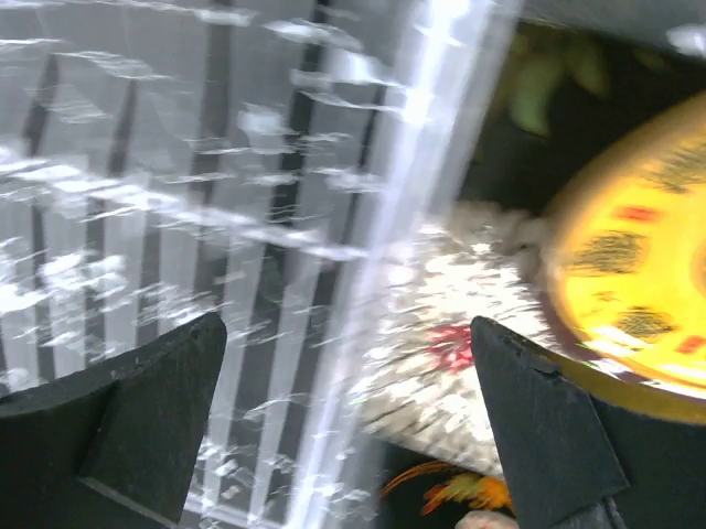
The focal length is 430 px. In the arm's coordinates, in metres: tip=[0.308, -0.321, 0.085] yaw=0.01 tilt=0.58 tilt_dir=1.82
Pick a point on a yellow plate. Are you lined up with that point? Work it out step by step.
Yellow plate: at (626, 263)
Where the gripper would land: (371, 268)
Gap right in the picture ≈ 0.091 m
Gap up in the picture ≈ 0.024 m
Picture right, in the arm's axes = (cos(yaw), sin(yaw)) = (cos(0.01), sin(0.01)) = (1.000, 0.010)
Picture up, in the arm's axes = (-sin(yaw), cos(yaw)) = (-0.010, 1.000)
Move = gap right × picture right + gap up × picture up = 0.091 × (1.000, 0.010) + 0.024 × (-0.010, 1.000) = (0.091, 0.025) m
Goal = tip + move = (0.308, -0.321) + (0.091, 0.025) = (0.399, -0.296) m
Distance to move = √(0.091² + 0.025²) = 0.094 m
Lined up (within 0.02 m)? 0.094 ≥ 0.02, so no
